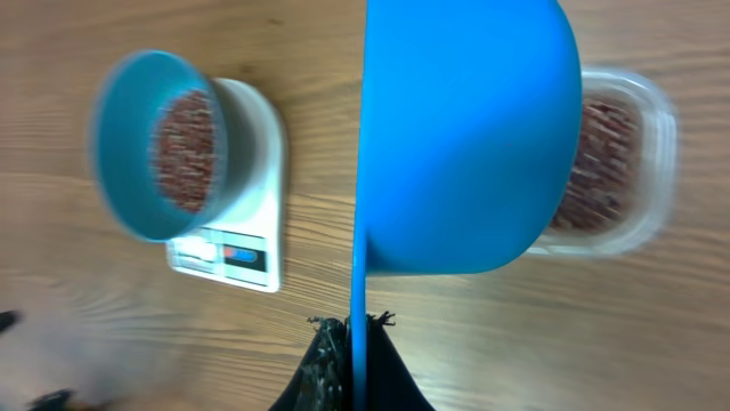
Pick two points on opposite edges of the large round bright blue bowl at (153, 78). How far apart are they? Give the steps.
True size: about 16.5 cm
Edge pixels: (129, 56), (188, 231)
Size in the image = sqrt((188 - 129)^2 + (231 - 56)^2) = 185 px
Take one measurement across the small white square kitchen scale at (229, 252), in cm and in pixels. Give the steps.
True size: about 20.9 cm
Edge pixels: (219, 281), (265, 98)
Size in the image = sqrt((265 - 219)^2 + (281 - 98)^2) = 189 px
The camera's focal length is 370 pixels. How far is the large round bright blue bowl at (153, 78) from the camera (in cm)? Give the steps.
Depth = focal length * true size / size in the image = 370 * 16.5 / 185 = 33.0 cm
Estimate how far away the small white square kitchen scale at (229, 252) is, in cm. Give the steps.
Depth = focal length * true size / size in the image = 370 * 20.9 / 189 = 40.9 cm
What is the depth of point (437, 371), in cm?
34.0
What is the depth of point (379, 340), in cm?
7.8
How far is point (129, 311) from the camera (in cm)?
50.6
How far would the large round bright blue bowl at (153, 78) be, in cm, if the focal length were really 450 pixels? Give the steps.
Depth = focal length * true size / size in the image = 450 * 16.5 / 185 = 40.1 cm
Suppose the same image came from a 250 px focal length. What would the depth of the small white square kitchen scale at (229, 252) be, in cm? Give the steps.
Depth = focal length * true size / size in the image = 250 * 20.9 / 189 = 27.6 cm
